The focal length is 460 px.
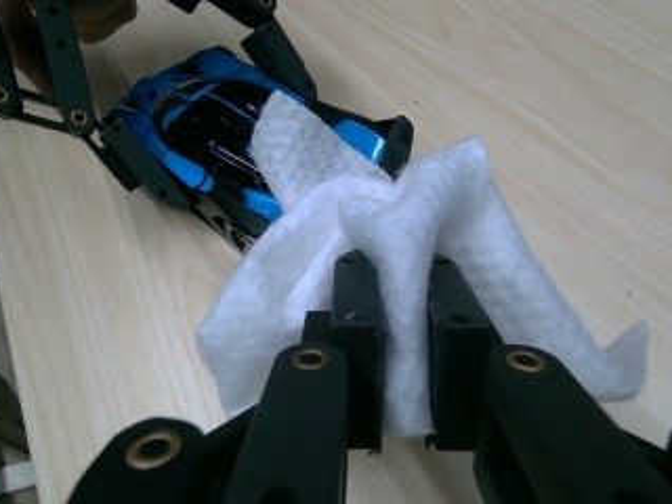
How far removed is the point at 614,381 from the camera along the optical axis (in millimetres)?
94

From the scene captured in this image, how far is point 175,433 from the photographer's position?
57 millimetres

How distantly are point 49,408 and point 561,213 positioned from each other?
19.4cm

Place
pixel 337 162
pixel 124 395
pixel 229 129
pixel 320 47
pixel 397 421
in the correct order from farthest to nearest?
pixel 320 47 > pixel 229 129 > pixel 124 395 > pixel 337 162 > pixel 397 421

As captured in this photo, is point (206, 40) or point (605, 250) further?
point (206, 40)

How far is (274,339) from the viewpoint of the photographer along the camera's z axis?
8.9 centimetres

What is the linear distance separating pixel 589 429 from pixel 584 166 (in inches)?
6.12

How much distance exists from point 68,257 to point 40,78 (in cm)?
6.9

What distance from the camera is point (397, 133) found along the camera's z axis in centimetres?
16.1

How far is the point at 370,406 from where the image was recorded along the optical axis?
0.075 meters

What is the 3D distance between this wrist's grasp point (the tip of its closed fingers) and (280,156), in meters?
0.040

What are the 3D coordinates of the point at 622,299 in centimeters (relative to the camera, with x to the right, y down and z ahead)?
(9.5, 1.6, 14.8)

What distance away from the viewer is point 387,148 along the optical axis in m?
0.157

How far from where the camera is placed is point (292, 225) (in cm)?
9.1

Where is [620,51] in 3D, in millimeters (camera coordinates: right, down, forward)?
(137, -97, 215)

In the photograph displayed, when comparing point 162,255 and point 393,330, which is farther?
point 162,255

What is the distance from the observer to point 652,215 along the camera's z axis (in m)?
0.164

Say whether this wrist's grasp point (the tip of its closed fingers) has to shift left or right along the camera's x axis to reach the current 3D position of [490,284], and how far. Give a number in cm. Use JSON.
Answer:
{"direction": "right", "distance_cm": 2.1}

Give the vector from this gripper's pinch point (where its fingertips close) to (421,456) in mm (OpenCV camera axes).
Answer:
(13, 53, 19)

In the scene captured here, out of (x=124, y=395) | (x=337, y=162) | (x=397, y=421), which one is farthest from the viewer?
(x=124, y=395)

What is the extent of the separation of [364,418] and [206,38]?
0.836 feet

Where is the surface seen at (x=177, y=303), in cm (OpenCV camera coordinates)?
(-5.8, 1.9, 17.0)

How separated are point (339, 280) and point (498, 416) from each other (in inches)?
1.44

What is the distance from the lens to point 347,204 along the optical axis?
0.094 m

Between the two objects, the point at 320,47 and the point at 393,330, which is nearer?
the point at 393,330

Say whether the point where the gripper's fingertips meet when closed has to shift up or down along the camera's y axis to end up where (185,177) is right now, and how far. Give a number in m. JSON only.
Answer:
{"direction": "up", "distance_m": 0.034}

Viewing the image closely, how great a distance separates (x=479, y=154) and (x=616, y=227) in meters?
0.104
